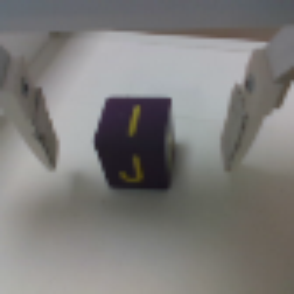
The physical width of the purple block seen at 141,138 comes out to 0.033 metres.
